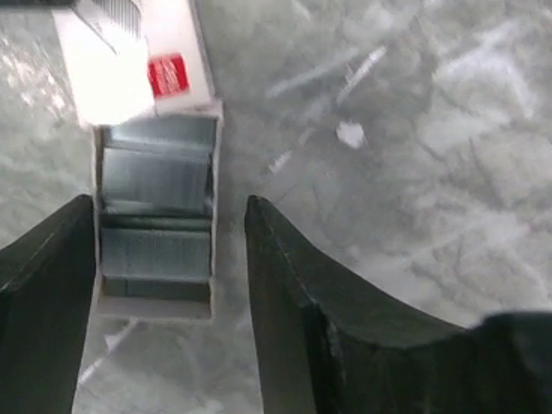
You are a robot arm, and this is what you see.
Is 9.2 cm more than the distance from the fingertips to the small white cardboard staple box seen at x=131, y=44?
Yes
